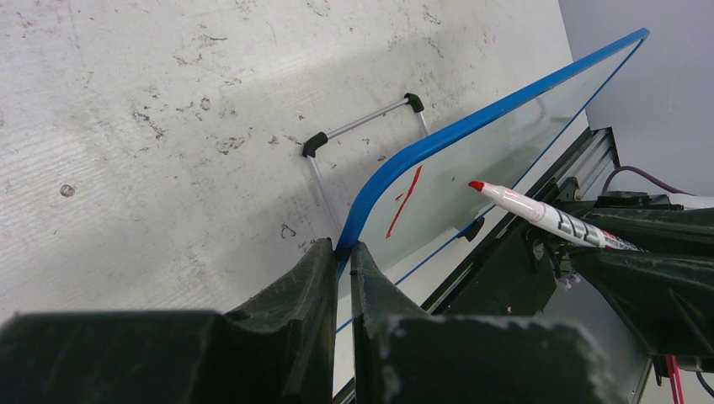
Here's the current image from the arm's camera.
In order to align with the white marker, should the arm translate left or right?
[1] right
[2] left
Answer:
[1]
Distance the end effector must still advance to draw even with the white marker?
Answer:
1.0 centimeters
